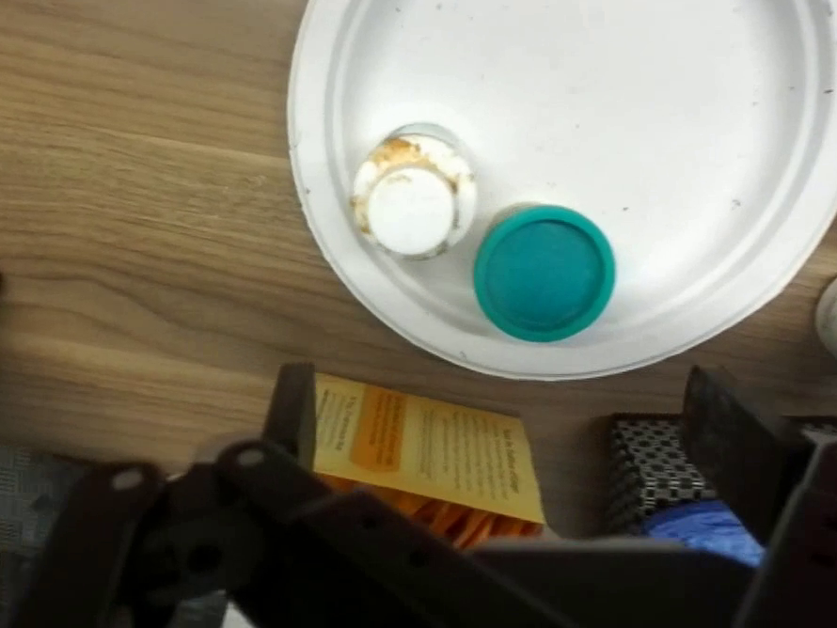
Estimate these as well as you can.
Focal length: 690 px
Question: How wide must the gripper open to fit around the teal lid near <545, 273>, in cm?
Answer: Just about 5.1 cm.

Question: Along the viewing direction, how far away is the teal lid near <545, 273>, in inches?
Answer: Its depth is about 10.1 in.

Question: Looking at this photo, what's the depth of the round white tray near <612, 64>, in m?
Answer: About 0.277 m from the camera.

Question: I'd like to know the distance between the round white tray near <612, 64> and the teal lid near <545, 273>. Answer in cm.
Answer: About 9.2 cm, straight-line.

